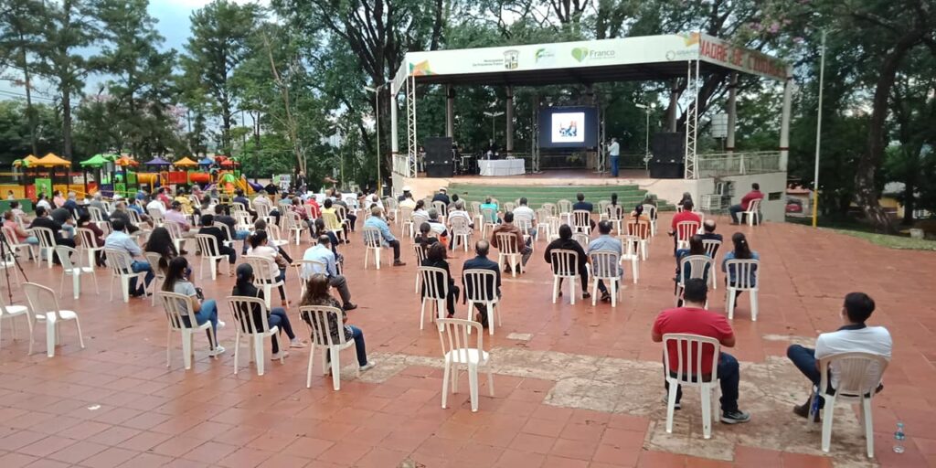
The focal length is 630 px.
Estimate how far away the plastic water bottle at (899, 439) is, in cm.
404.1
